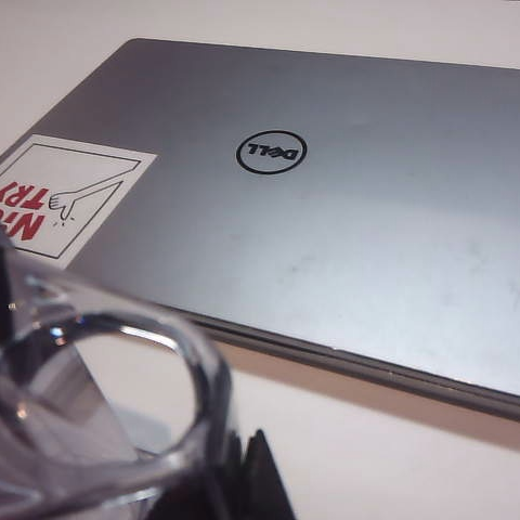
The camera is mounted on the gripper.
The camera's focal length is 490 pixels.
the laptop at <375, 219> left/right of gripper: right
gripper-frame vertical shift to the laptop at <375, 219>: 2.6 centimeters down
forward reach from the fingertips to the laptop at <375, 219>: 15.0 centimeters
